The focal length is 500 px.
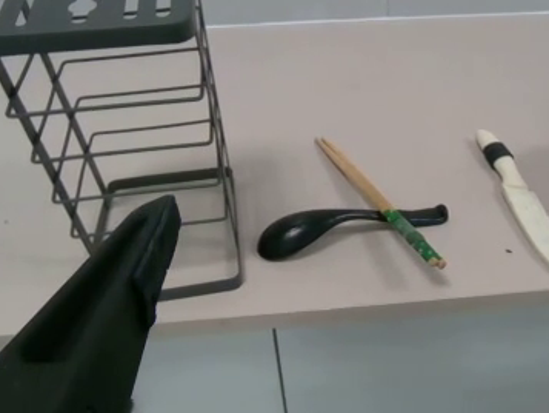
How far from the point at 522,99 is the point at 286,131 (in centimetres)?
28.7

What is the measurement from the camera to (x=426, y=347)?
1.311 ft

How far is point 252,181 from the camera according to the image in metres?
0.490

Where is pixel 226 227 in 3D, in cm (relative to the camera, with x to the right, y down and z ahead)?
(-3.9, 1.8, 43.3)

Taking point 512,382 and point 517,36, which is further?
point 517,36

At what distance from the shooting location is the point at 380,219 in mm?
410

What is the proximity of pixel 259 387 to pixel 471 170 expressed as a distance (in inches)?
11.26

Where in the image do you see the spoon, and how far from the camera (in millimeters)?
(296, 233), 393 millimeters

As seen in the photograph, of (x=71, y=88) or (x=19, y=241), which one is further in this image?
(x=71, y=88)

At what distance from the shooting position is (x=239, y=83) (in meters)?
0.663

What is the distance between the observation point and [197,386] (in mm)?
426

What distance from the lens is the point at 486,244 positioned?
392mm

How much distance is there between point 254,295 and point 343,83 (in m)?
0.363

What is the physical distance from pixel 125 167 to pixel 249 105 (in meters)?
0.171

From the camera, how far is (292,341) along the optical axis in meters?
0.384

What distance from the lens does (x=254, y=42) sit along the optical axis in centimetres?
77.3

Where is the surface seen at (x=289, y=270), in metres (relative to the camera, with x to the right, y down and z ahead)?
(0.012, 0.050, 0.390)

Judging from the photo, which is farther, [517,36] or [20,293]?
[517,36]
